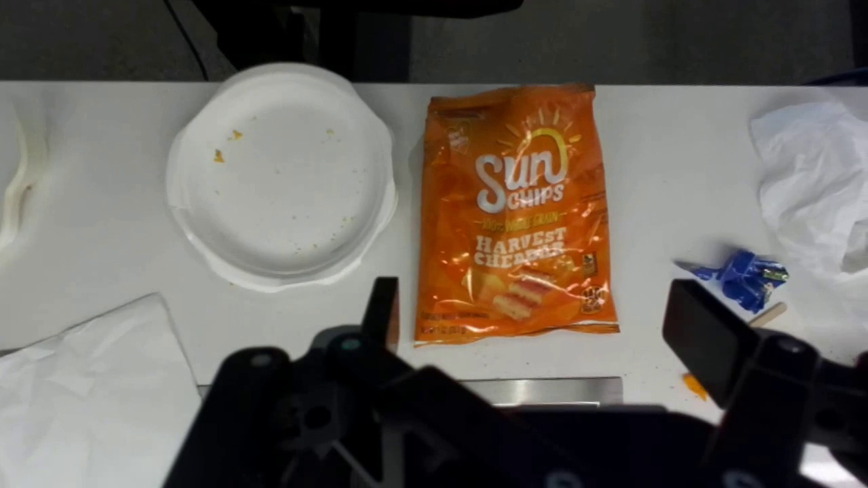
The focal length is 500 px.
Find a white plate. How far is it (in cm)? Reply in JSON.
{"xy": [281, 177], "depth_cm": 33.1}
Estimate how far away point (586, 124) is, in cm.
29.3
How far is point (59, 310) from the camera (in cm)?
31.8
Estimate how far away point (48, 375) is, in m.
0.313
